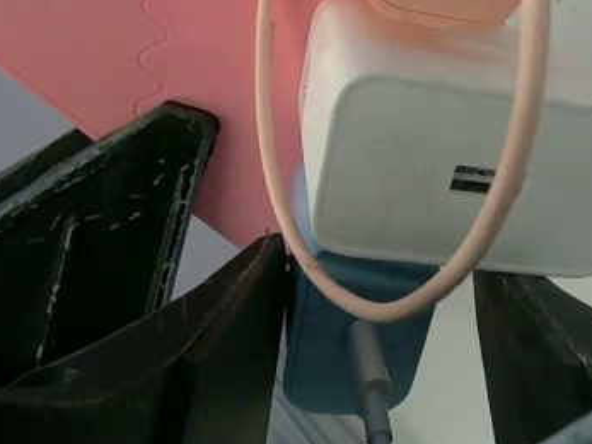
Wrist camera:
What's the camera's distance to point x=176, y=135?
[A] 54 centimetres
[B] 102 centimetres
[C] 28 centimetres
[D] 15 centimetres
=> D
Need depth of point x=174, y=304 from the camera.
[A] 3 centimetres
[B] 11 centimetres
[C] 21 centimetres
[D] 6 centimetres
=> B
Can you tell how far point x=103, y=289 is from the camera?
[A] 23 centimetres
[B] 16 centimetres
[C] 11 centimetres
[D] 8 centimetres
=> B
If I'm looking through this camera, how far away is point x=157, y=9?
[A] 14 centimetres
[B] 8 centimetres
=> A
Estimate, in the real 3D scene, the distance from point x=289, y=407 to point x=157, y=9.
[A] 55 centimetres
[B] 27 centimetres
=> A
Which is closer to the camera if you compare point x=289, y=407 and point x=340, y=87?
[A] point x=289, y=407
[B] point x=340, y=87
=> B
